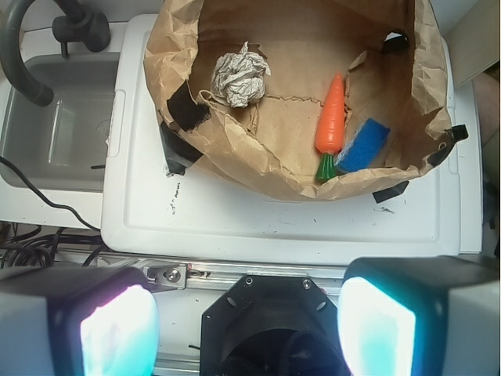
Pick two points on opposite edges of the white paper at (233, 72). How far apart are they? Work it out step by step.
Physical size ≈ 5.5 cm
Edges: (214, 67), (263, 81)
Apparent size = √((263 − 214)² + (81 − 67)²) = 51 px
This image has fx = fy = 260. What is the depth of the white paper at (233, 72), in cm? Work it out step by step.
Depth = focal length × physical size / apparent size = 260 × 5.5 / 51 = 28.0 cm
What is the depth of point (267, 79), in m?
0.307
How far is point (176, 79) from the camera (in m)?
0.181
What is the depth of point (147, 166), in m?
0.302
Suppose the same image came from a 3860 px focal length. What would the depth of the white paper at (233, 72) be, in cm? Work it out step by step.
Depth = focal length × physical size / apparent size = 3860 × 5.5 / 51 = 416.3 cm
